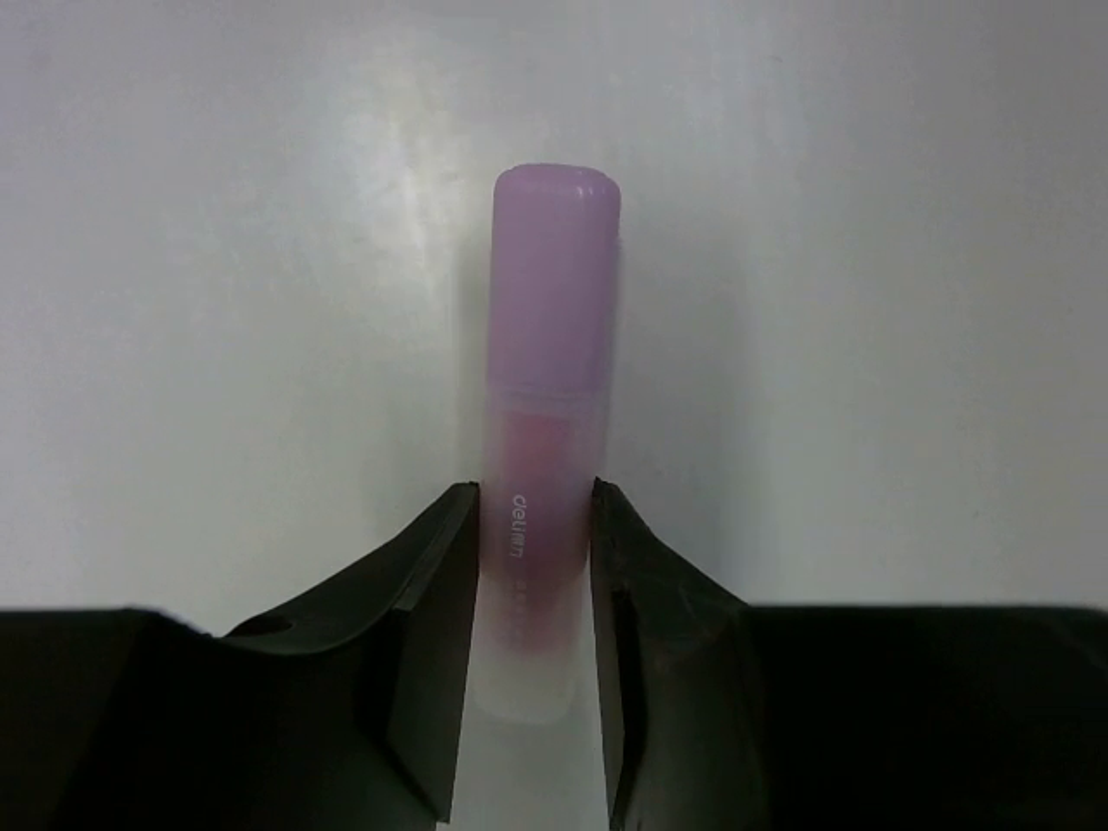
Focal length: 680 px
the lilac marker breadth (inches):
0.9
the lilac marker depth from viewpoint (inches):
4.8
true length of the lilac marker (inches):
4.7
